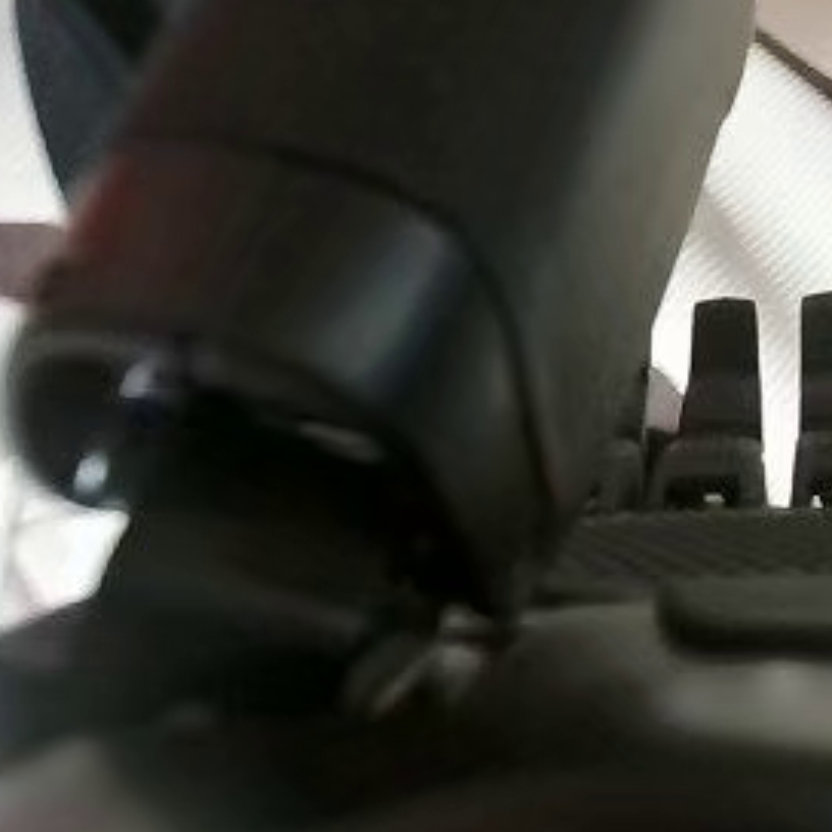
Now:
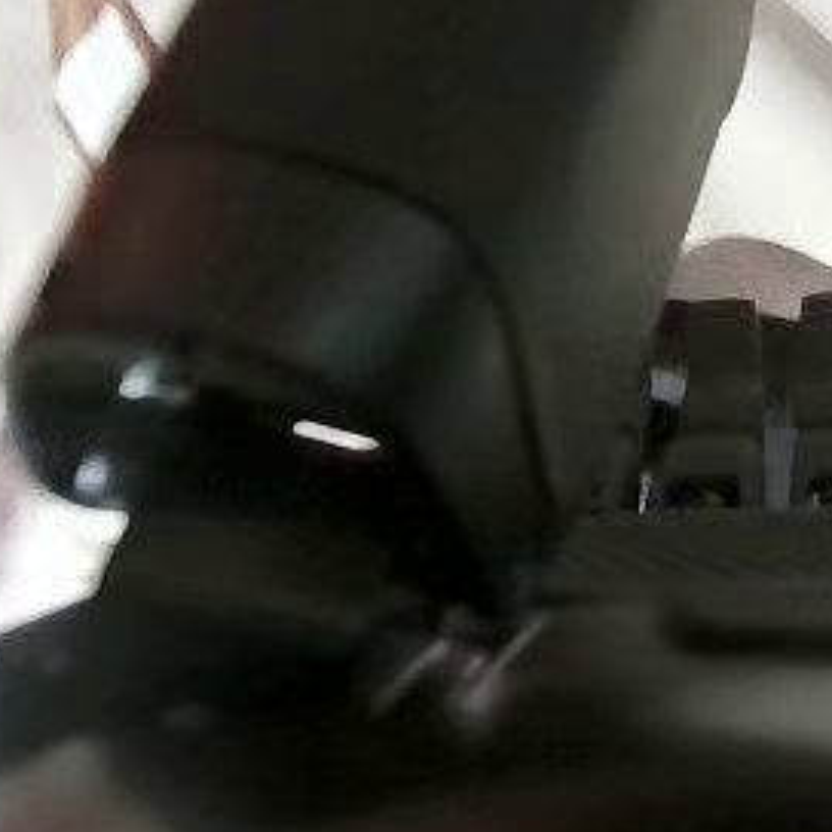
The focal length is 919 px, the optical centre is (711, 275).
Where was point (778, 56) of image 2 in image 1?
hidden
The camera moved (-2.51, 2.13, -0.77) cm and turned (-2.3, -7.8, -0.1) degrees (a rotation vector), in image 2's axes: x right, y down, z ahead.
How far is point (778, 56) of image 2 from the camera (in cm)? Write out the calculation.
Same point in image 1: hidden, so can't triangulate
Depth by eye ≈ 42.9 cm
